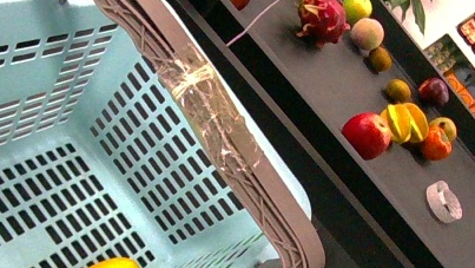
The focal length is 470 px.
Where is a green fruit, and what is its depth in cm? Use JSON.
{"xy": [358, 7], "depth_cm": 121.8}
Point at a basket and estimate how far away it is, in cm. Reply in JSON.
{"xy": [26, 151], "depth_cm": 51.0}
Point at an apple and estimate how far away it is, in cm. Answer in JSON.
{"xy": [365, 131], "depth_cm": 94.3}
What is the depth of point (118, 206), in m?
0.56
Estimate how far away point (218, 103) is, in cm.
23.6
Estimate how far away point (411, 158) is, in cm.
117.7
